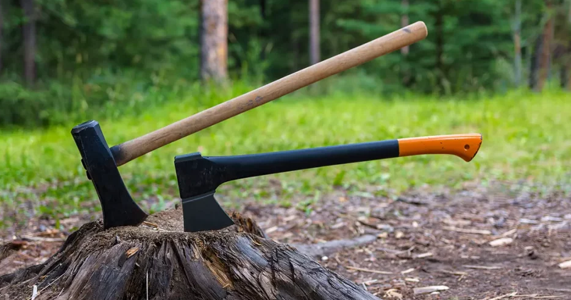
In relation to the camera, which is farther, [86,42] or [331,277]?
[86,42]

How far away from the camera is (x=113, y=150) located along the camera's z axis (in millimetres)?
2221

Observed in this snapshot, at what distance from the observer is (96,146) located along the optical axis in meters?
2.13

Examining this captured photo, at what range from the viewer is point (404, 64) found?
45.0ft

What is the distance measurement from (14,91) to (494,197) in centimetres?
814

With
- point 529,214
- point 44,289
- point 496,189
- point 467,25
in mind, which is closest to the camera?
point 44,289

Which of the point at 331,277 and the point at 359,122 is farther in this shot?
the point at 359,122

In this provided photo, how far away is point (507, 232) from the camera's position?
11.9ft

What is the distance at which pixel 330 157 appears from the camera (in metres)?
2.21

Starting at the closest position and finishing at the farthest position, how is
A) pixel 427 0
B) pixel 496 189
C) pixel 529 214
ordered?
pixel 529 214 → pixel 496 189 → pixel 427 0

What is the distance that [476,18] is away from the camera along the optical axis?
18.9 metres

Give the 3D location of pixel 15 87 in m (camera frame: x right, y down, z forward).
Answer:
(-4.85, -1.12, 8.80)

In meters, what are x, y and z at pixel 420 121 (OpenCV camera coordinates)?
(2.23, -0.48, 8.09)

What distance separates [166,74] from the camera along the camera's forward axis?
14.9 meters

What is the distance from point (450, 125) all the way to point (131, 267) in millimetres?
6616

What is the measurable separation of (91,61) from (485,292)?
9.89 meters

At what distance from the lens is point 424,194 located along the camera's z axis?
4.65m

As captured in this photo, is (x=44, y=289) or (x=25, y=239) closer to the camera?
(x=44, y=289)

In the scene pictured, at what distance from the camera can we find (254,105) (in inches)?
94.0

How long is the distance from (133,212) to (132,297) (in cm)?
43

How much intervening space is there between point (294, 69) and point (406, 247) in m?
21.7

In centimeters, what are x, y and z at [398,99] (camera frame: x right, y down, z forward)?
(281, -125, 1219)

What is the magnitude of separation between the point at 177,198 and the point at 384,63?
11580mm
